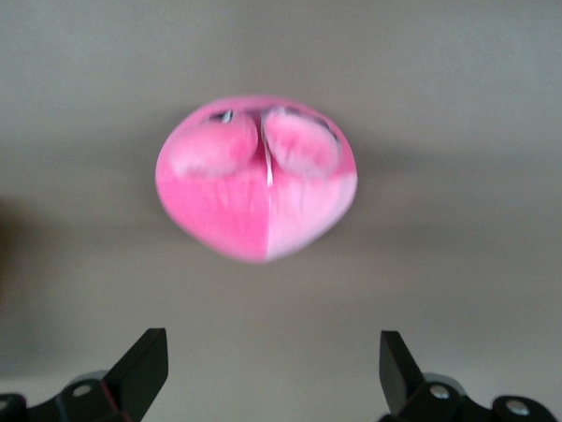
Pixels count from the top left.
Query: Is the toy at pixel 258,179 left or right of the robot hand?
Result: Left
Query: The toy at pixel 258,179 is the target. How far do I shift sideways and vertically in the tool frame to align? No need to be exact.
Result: Left by 2 cm and up by 7 cm
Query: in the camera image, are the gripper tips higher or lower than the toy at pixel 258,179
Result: Lower
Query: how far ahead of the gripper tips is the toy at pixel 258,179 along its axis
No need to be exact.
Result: ~10 cm
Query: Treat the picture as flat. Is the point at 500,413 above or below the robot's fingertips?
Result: Below
